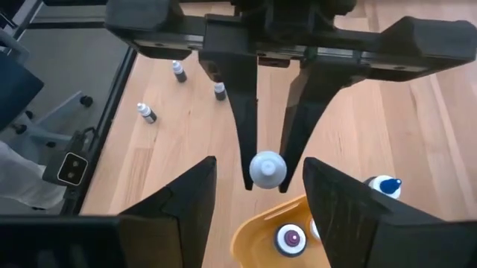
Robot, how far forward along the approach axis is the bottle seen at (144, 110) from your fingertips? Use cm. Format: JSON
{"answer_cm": 29.3}
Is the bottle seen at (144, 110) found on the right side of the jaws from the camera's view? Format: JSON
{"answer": false}
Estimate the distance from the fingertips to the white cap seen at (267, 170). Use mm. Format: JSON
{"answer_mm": 6}
